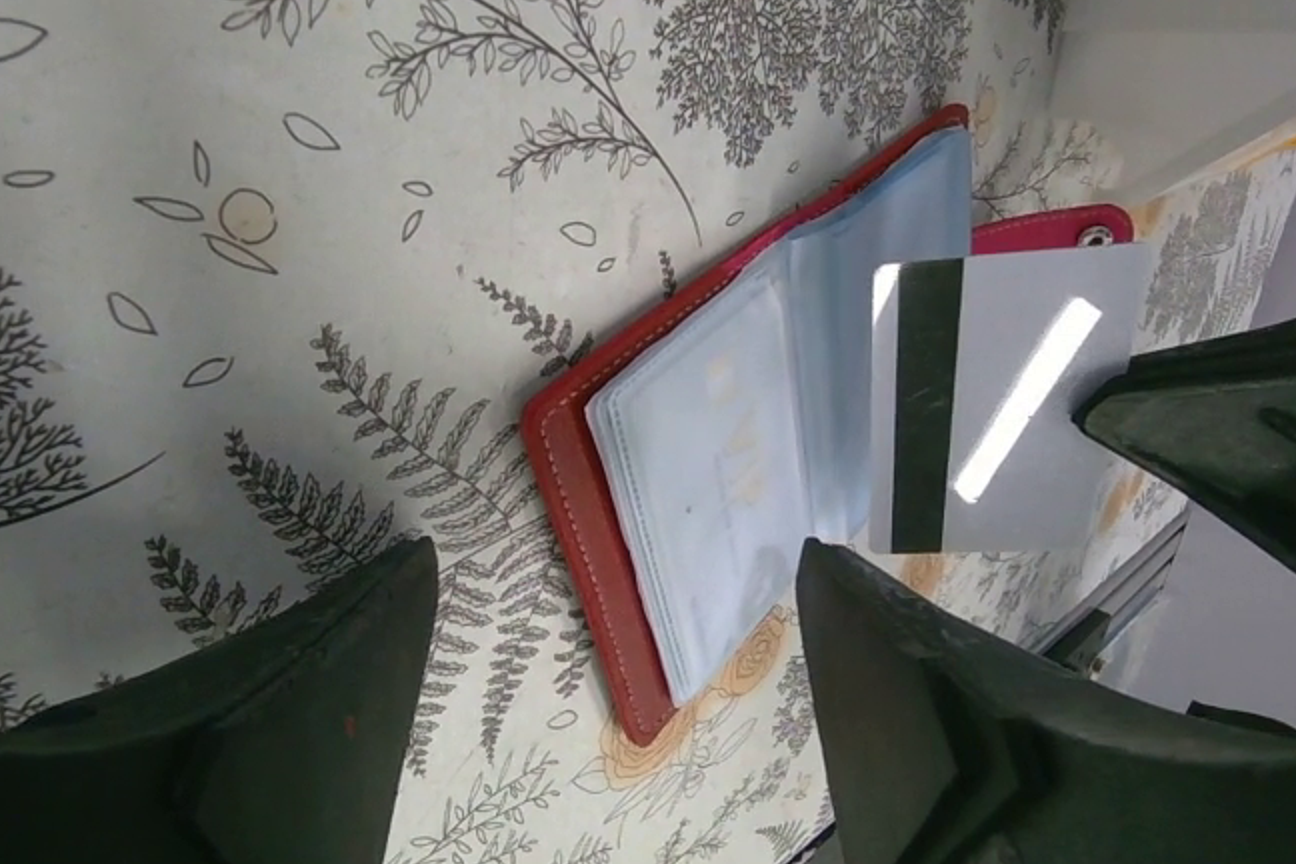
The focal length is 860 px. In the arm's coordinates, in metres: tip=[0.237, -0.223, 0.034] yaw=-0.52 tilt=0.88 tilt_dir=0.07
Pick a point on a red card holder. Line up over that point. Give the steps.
Red card holder: pixel (1097, 225)
Going straight down, the gripper lands at: (524, 512)
Gap right in the picture ≈ 0.194 m
Gap up in the picture ≈ 0.036 m
Picture right, in the arm's axes = (cos(yaw), sin(yaw)) = (cos(-0.52), sin(-0.52)) = (0.868, -0.497)
Picture up, in the arm's axes = (-sin(yaw), cos(yaw)) = (0.497, 0.868)
Move = gap right × picture right + gap up × picture up = 0.194 × (0.868, -0.497) + 0.036 × (0.497, 0.868) = (0.186, -0.065) m
Target = tip + move = (0.237, -0.223) + (0.186, -0.065) = (0.423, -0.288) m
Distance to move = √(0.186² + (-0.065)²) = 0.197 m
Lined up to begin with (within 0.02 m)? 0.197 ≥ 0.02, so no
